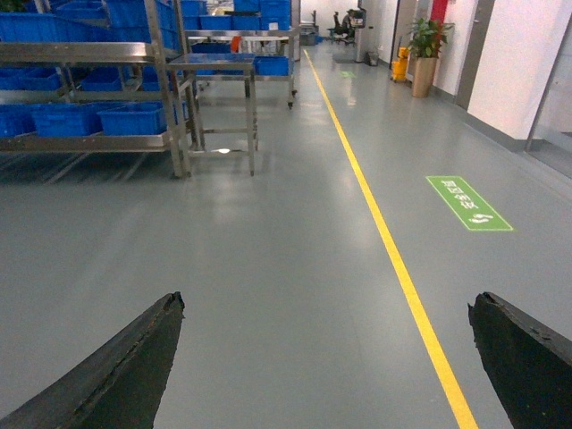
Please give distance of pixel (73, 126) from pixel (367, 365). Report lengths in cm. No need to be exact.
I'd say 231 centimetres.
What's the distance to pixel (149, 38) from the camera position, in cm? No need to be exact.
Looks like 247 centimetres.
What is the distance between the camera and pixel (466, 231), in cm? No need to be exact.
It's roughly 201 centimetres from the lens.
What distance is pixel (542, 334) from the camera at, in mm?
Pixel (542, 334) sits about 83 millimetres away.
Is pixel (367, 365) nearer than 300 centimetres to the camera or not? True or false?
True
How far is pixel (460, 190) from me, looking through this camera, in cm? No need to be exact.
Maybe 247 centimetres.
